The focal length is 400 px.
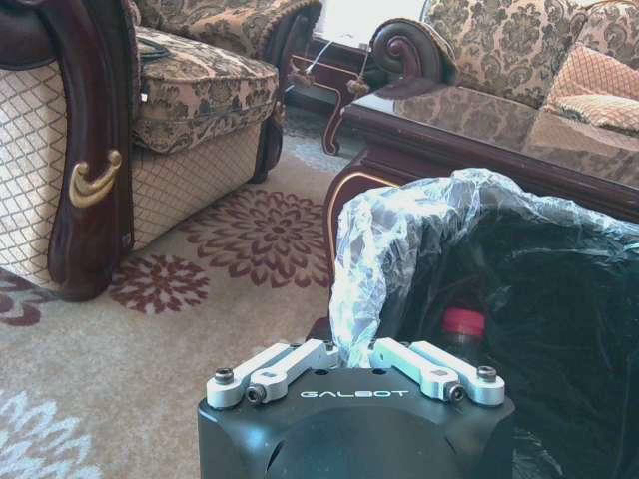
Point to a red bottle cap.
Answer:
(462, 321)

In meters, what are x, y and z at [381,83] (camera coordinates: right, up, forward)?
(0.273, 0.732, 1.770)

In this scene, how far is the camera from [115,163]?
705mm

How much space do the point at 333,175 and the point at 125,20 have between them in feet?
3.869

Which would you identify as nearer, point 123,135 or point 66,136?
point 66,136

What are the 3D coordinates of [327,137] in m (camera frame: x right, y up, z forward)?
(0.033, 0.545, 1.982)

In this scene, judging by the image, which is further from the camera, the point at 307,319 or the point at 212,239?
the point at 212,239

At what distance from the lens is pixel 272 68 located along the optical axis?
1125mm

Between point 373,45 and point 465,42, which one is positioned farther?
point 465,42

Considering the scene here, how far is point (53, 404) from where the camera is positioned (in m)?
0.607

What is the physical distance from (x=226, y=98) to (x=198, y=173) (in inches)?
8.89

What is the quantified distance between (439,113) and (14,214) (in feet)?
2.404

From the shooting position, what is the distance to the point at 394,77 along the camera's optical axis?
173.4 centimetres

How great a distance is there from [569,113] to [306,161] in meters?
1.124

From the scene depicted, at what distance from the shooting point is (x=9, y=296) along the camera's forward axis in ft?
2.521

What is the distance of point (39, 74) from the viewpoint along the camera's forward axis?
56.4 cm

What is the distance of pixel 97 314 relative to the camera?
780 mm

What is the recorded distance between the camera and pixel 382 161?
60.0 centimetres
